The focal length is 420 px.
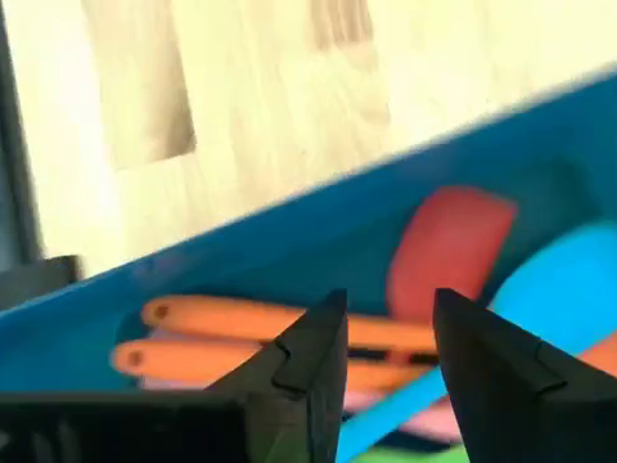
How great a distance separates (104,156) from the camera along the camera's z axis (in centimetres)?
21.3

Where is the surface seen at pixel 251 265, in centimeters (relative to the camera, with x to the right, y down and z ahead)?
(-2.5, 1.5, 19.0)

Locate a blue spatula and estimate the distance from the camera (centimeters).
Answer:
(573,290), 14.1 centimeters

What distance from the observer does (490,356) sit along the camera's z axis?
6.9cm

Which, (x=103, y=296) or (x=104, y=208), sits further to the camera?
(x=104, y=208)

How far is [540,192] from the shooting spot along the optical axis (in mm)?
161

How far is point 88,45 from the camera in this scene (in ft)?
0.712

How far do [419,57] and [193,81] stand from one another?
0.107 meters

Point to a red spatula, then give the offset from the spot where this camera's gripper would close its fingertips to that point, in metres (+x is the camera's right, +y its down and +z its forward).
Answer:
(451, 245), offset (0.037, -0.014, 0.057)

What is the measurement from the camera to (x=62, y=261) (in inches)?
8.38

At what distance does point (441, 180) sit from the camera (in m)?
0.161

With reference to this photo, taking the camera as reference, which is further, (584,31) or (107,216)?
(107,216)

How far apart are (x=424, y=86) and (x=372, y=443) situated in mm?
151

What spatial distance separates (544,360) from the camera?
0.063 meters

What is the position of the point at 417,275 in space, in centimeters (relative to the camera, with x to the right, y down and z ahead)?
(4.5, 1.8, 16.8)

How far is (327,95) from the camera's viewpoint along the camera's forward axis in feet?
0.627

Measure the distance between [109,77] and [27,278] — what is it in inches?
4.16

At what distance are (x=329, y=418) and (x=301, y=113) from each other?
0.148 metres

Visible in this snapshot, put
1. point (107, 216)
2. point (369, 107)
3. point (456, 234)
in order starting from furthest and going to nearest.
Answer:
point (107, 216) → point (369, 107) → point (456, 234)
